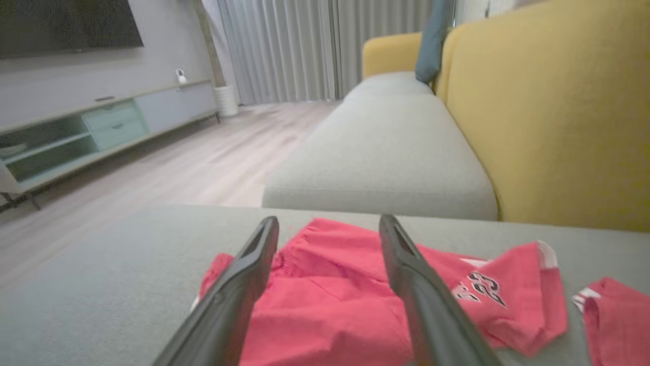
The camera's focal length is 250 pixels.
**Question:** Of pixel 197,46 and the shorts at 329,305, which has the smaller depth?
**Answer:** the shorts at 329,305

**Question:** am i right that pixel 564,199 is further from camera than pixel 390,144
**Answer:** no

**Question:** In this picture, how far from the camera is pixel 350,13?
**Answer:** 305 cm

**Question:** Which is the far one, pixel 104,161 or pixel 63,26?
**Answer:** pixel 104,161

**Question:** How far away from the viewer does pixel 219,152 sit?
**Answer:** 202 cm

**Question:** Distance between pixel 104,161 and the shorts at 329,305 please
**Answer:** 287 cm

